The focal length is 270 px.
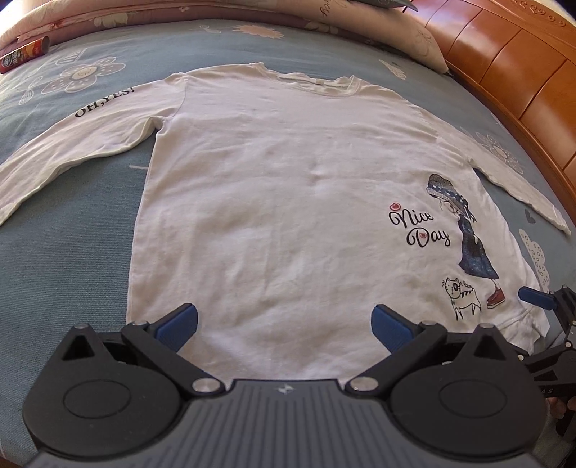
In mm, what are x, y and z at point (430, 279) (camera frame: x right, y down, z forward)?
(134, 34, 220)

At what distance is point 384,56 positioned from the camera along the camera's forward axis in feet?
2.27

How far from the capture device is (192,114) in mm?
268

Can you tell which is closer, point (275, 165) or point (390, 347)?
point (390, 347)

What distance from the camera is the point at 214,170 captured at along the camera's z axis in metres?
0.23

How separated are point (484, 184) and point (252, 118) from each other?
38.2cm

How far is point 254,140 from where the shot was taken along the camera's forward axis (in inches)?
10.66

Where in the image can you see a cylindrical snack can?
(23,58)

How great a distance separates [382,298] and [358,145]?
20.1cm

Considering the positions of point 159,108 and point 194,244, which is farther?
point 159,108

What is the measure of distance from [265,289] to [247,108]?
23.6cm

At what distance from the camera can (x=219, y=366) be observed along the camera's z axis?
0.15m

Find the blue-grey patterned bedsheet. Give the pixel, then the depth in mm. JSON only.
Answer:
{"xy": [72, 252], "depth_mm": 162}

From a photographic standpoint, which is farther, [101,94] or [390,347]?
[101,94]

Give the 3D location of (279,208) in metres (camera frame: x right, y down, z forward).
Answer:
(-0.004, -0.029, 0.227)

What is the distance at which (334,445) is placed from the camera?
4.1 cm

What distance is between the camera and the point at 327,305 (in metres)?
0.19

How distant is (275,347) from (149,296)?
91 millimetres

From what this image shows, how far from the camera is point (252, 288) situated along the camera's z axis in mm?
184
